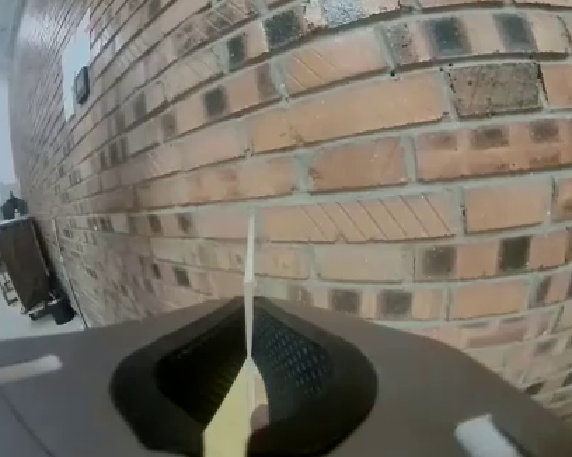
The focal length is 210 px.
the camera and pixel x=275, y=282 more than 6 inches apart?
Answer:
yes
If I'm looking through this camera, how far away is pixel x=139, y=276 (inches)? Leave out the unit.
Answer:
20.0
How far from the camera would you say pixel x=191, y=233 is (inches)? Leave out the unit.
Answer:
14.2
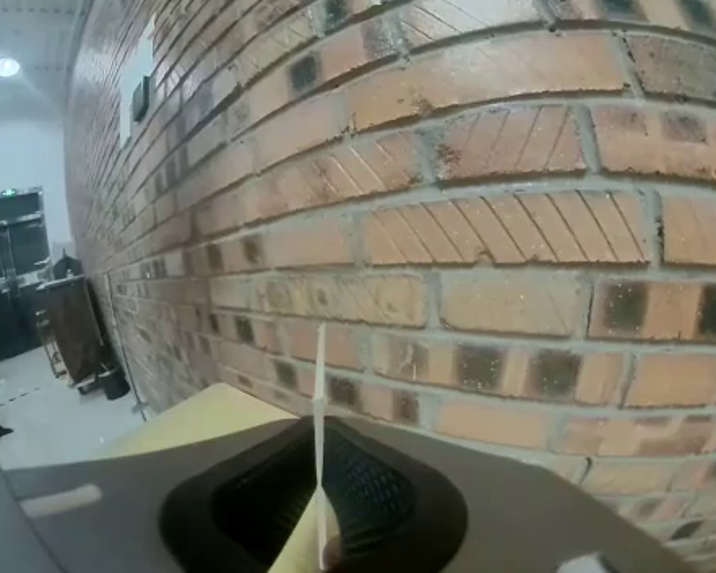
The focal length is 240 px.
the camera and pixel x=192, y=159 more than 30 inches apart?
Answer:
no
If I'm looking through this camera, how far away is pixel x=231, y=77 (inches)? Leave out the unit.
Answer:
9.8
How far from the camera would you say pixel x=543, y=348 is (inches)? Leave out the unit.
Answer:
6.9
